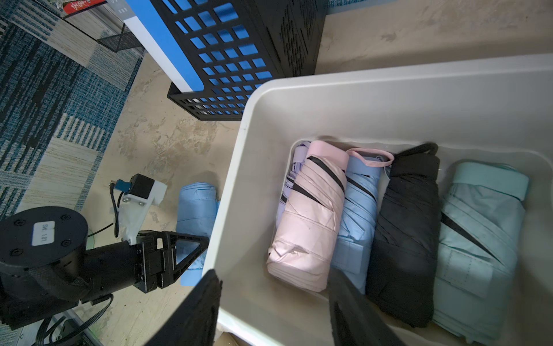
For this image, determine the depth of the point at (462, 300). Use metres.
roughly 0.18 m

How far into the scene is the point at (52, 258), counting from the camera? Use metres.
roughly 0.18 m

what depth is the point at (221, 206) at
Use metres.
roughly 0.19 m

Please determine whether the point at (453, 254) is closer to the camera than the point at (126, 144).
yes

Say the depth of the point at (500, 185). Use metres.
roughly 0.19 m

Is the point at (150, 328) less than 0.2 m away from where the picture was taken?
no

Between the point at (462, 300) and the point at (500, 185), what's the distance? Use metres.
roughly 0.11 m

